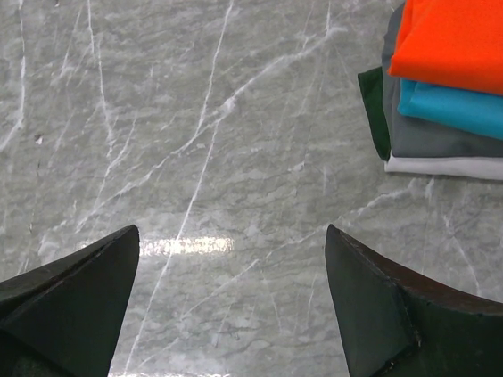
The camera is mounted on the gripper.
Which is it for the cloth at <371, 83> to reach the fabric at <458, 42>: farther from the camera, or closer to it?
Closer.
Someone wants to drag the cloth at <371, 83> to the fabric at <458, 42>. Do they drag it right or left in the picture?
Right.
